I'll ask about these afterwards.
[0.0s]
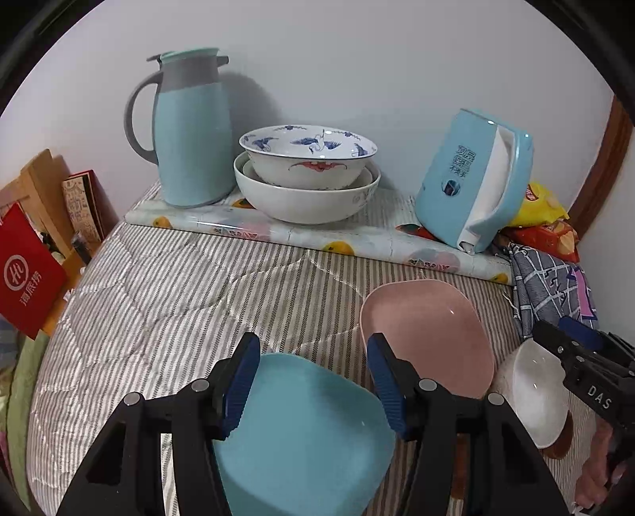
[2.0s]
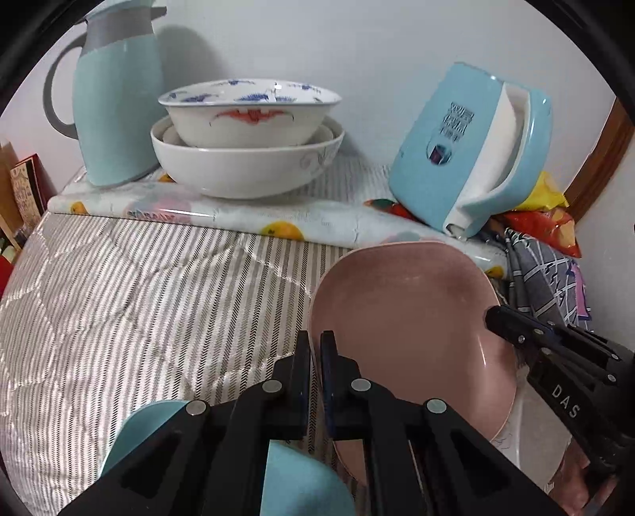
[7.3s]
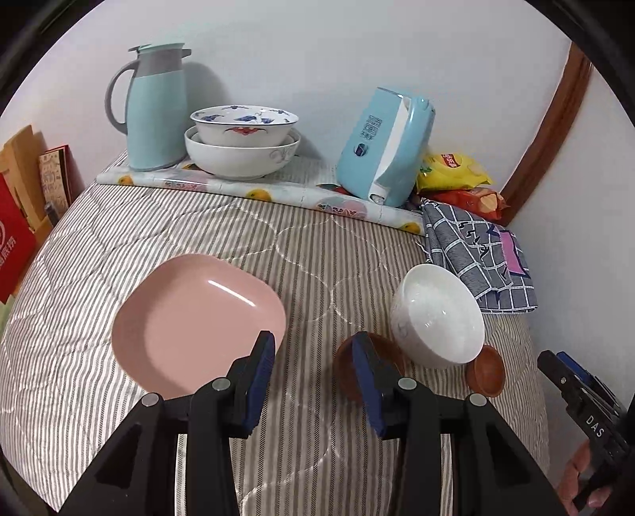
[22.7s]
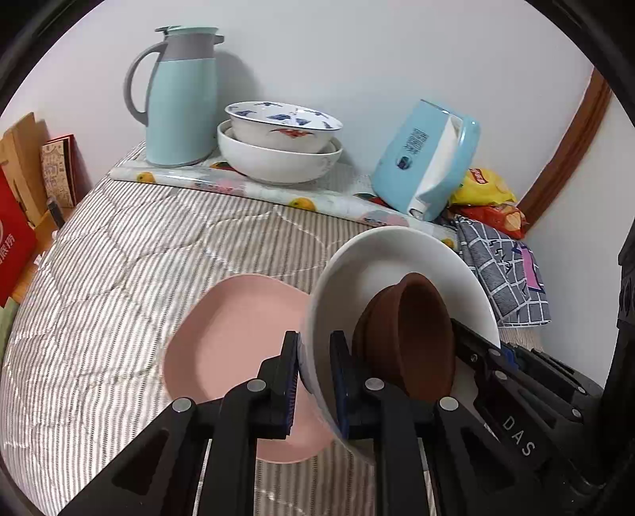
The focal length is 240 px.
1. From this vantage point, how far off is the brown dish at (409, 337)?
5.0 inches
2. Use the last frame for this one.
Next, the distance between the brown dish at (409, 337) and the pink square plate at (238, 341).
5.5 inches
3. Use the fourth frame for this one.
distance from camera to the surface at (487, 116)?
13.4 inches
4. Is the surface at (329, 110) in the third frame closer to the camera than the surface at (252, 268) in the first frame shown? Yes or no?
No
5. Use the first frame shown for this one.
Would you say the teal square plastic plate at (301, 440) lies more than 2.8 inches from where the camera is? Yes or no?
Yes
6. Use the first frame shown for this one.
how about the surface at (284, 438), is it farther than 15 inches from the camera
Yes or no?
No
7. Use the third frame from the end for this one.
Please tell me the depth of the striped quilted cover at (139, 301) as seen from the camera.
6.3 inches
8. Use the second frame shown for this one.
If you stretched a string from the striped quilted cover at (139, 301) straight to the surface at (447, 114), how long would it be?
13.1 inches
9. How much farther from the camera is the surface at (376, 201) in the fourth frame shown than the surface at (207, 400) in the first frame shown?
13.2 inches
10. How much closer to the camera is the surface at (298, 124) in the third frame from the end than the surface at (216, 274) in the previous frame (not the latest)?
2.6 inches
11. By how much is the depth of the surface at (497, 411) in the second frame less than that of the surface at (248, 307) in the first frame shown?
5.2 inches
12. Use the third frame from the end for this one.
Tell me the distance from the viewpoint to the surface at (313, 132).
7.6 inches
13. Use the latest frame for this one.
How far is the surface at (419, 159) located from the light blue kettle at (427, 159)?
0.5 inches
